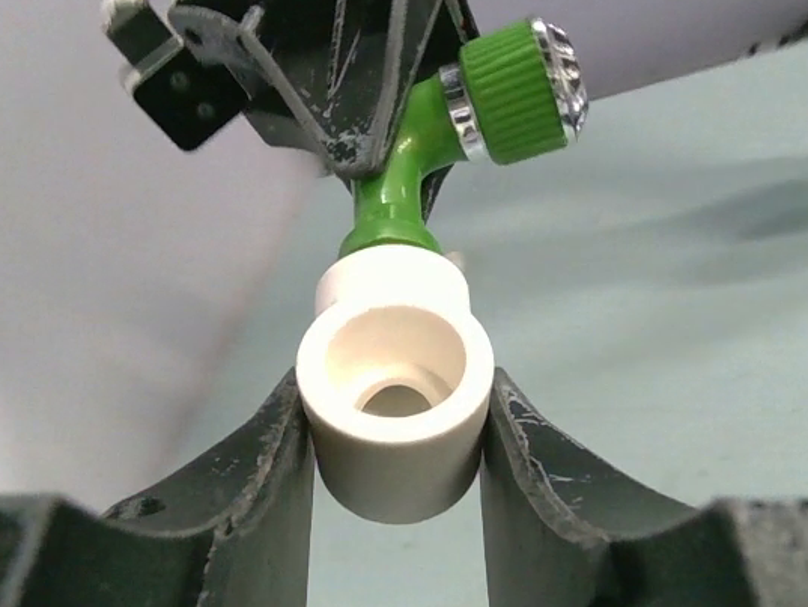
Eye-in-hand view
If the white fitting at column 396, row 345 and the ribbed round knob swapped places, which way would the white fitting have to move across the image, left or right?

right

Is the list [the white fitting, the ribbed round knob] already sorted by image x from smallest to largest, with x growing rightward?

yes

